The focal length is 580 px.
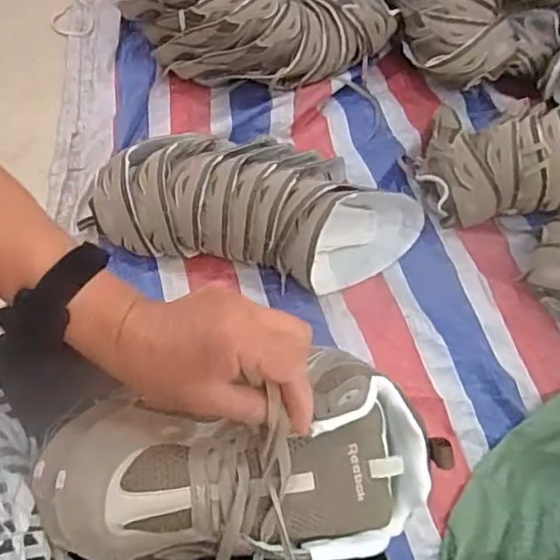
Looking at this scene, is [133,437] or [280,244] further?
[280,244]

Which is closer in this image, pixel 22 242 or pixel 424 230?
pixel 22 242

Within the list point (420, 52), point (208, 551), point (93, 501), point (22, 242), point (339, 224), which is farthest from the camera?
point (420, 52)

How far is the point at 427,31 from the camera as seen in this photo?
3.381ft

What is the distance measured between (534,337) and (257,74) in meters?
0.611

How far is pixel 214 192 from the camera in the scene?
81.4 centimetres

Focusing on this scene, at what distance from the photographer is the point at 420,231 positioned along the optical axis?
0.976 m

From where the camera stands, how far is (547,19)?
43.01 inches

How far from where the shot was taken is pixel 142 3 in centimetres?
96.4

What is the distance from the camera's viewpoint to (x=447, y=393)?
88.8 cm

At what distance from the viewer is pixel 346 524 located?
0.402 m

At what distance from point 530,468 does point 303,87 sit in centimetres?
68.8

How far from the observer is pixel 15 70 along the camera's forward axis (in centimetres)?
106.9

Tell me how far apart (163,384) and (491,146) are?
2.514 ft

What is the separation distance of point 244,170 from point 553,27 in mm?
670

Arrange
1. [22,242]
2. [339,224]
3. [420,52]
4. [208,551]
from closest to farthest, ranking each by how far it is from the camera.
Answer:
1. [22,242]
2. [208,551]
3. [339,224]
4. [420,52]

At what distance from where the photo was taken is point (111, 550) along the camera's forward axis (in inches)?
15.16

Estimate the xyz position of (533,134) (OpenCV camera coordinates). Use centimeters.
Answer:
(38.4, -23.0, 93.4)

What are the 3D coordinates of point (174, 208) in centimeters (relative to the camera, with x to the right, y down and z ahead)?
(-15.3, -10.6, 82.4)

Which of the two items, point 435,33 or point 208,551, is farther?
point 435,33

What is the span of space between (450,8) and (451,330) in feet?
1.833

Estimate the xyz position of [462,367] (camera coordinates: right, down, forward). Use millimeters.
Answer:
(257, 117, 915)

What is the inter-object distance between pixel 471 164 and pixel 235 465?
684mm
